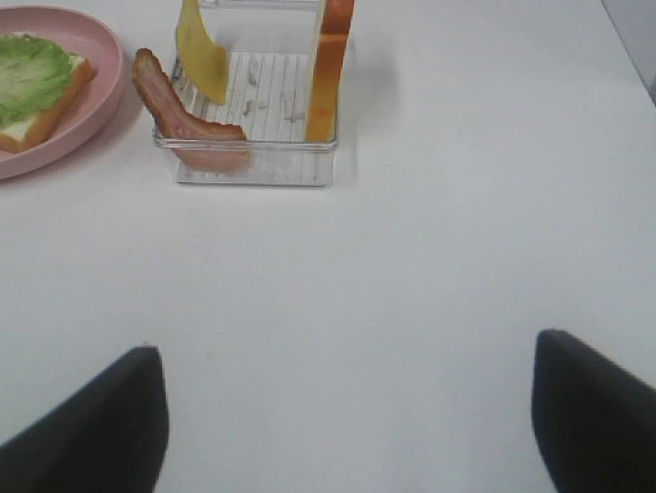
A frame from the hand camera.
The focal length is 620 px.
Is the right half of the image free of the bacon strip?
A) yes
B) no
Answer: A)
Taking x to grow rightward, would the offset dx = x_object - x_centre for the bacon strip be negative or positive?
A) negative
B) positive
Answer: A)
